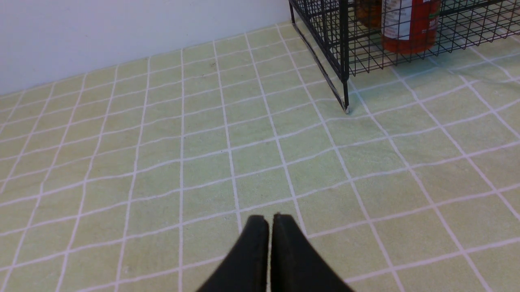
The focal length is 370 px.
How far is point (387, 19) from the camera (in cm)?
34.7
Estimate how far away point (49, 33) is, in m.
0.506
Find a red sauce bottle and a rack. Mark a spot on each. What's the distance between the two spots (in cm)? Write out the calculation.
Red sauce bottle: at (410, 15), depth: about 33.7 cm
Rack: at (477, 21), depth: about 44.6 cm
Offset across the image: about 12.9 cm
Depth offset = 44.6 - 33.7 = 10.9 cm
Straight-line distance = sqrt(offset across the image^2 + depth offset^2) = sqrt(12.9^2 + 10.9^2) = 16.9 cm
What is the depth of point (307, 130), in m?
0.361
